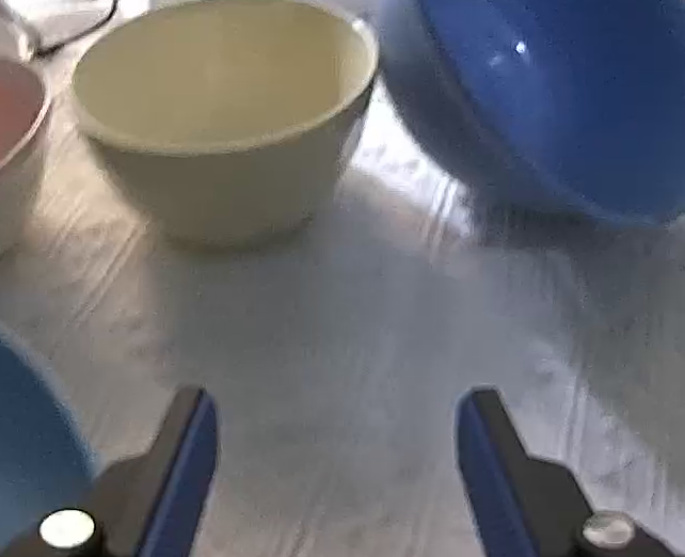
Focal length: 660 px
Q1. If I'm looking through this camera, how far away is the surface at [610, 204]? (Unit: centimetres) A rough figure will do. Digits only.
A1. 24

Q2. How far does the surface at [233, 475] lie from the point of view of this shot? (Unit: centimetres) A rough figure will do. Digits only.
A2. 19

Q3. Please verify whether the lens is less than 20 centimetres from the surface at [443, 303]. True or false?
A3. false

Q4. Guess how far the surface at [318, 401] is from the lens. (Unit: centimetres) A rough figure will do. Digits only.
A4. 21

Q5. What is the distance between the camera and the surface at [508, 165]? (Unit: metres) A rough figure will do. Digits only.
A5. 0.19

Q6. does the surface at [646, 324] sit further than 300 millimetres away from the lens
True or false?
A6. false

